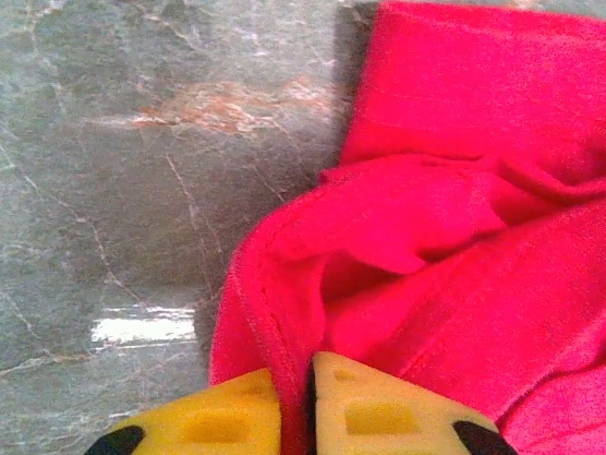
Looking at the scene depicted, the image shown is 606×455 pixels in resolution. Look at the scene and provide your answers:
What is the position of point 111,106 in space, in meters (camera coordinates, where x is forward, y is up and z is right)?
(0.084, 0.024, -0.038)

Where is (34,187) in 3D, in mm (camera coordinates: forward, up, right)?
(85, 8, -55)

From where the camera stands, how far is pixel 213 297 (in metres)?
0.109

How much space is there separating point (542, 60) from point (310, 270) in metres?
0.078

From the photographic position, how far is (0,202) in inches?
3.31

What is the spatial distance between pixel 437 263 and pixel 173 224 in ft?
0.226

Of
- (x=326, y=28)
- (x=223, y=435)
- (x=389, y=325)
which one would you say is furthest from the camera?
(x=389, y=325)

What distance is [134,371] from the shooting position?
0.111 meters

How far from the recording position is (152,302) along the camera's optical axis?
104mm

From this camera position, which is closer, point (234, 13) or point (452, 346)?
point (234, 13)

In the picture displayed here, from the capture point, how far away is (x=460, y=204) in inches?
4.32

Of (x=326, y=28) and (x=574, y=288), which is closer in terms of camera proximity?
(x=326, y=28)

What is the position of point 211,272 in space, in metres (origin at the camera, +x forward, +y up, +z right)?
(0.107, -0.011, -0.023)

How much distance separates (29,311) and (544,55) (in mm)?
137

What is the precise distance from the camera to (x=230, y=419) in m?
0.071

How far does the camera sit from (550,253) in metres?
0.122

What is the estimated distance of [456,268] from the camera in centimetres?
11.6

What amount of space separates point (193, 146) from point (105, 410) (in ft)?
0.245

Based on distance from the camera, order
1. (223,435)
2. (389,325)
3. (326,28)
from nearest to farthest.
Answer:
1. (223,435)
2. (326,28)
3. (389,325)

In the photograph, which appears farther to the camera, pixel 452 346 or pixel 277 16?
pixel 452 346

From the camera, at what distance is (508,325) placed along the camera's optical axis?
0.121 m
